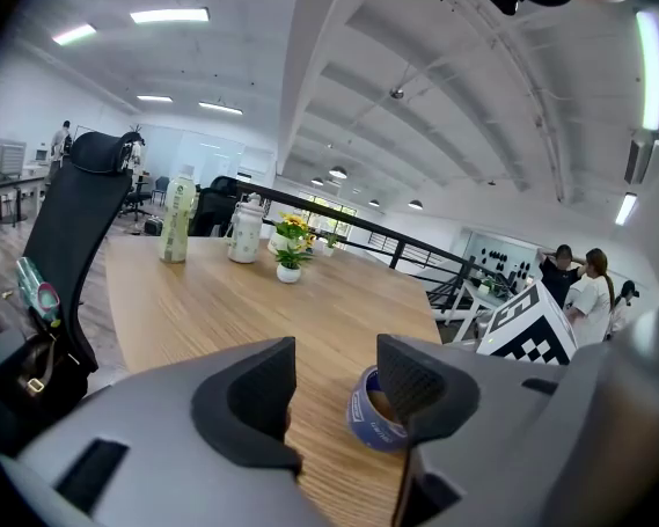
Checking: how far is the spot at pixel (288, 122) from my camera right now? approximately 7.0ft
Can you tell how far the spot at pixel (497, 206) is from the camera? approximately 12.5ft
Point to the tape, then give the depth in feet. (372, 415), 0.4ft
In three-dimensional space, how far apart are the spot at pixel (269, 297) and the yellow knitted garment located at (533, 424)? I can't answer that: there isn't a yellow knitted garment in the photo.
